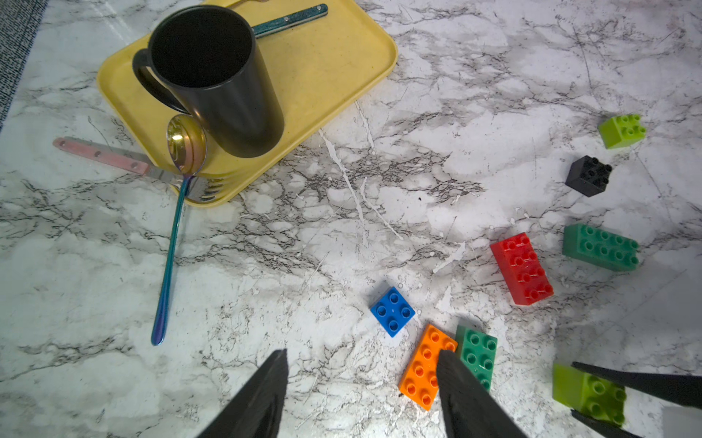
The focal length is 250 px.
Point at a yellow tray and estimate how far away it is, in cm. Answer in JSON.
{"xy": [327, 58], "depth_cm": 30.0}
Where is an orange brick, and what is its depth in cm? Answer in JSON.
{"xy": [418, 385], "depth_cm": 22.2}
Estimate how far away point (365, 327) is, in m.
0.239
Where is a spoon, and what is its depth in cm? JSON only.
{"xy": [186, 139], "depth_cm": 23.6}
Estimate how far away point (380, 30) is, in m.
0.303
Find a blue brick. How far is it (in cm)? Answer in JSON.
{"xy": [393, 312], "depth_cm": 22.6}
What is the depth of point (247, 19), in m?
0.306
